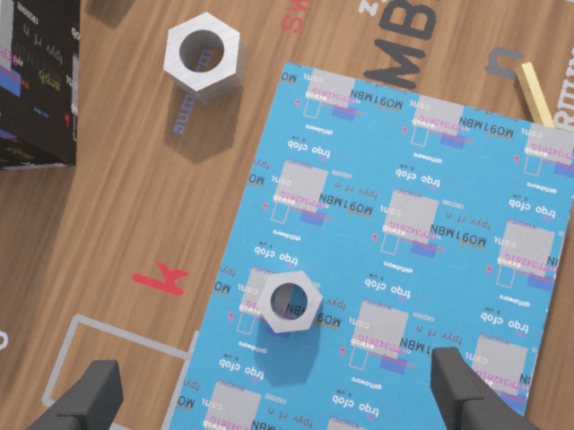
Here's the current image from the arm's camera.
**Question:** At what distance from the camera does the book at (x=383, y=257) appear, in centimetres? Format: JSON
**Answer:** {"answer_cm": 24.3}

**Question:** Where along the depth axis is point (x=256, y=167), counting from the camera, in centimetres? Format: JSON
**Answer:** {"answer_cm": 25.8}

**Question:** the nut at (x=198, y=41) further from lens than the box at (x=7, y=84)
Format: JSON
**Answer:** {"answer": true}

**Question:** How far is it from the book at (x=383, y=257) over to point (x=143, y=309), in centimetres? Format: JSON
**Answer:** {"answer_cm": 13.0}

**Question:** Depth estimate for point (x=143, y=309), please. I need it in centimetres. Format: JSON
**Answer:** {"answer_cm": 28.2}

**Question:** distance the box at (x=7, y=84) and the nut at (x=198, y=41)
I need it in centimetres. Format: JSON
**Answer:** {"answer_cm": 9.8}

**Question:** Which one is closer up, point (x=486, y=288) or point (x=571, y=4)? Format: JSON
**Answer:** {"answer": "point (x=486, y=288)"}

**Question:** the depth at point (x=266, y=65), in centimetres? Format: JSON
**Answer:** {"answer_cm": 29.5}

